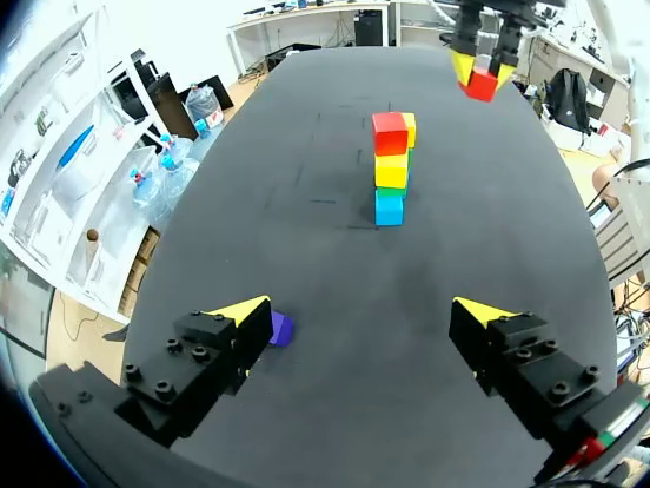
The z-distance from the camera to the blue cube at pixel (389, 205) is 27.2 cm.
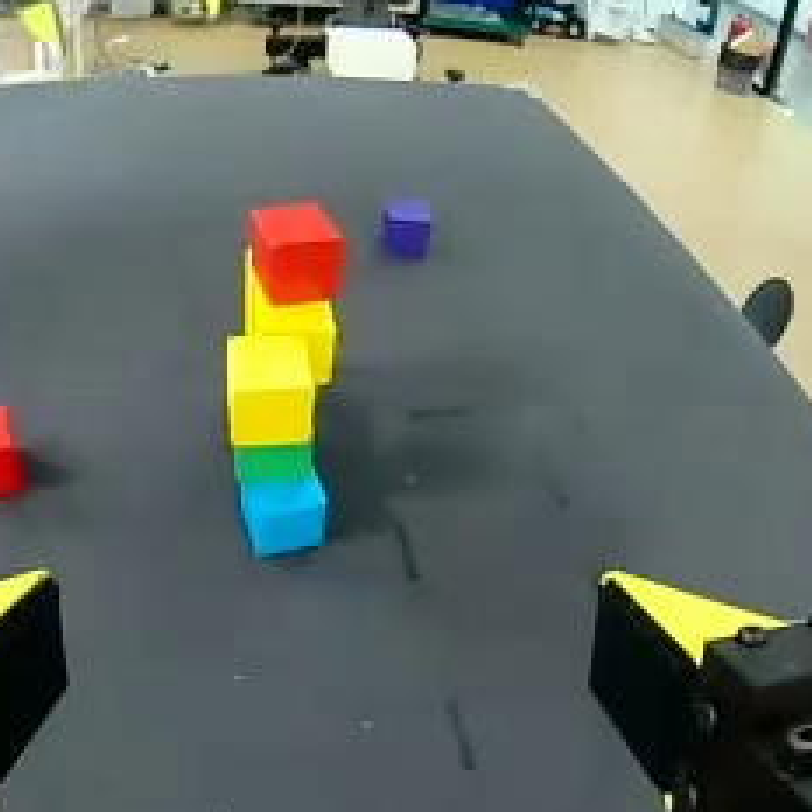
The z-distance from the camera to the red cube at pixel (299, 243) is 28.7 cm.
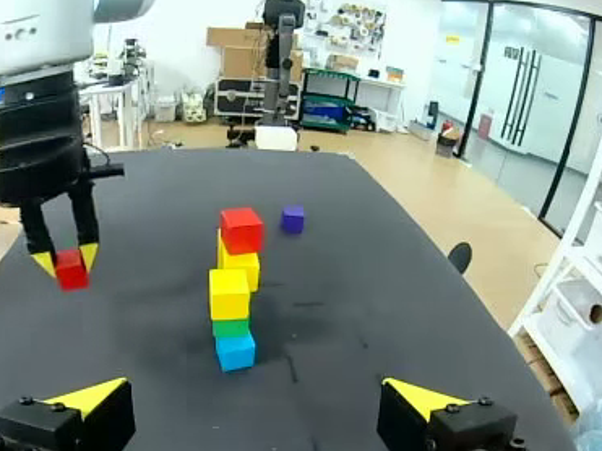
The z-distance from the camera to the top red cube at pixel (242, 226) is 28.7 cm.
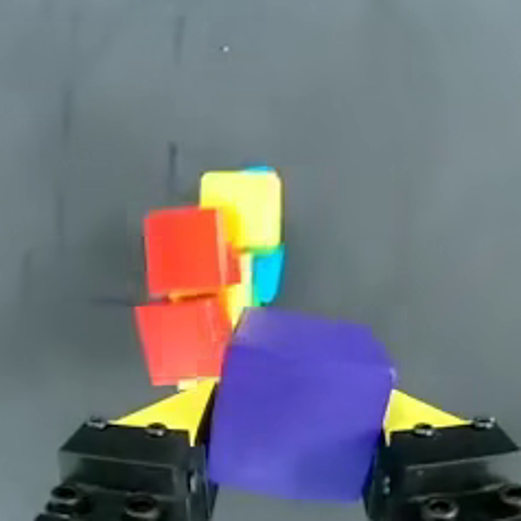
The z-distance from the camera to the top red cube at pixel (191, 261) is 16.3 cm.
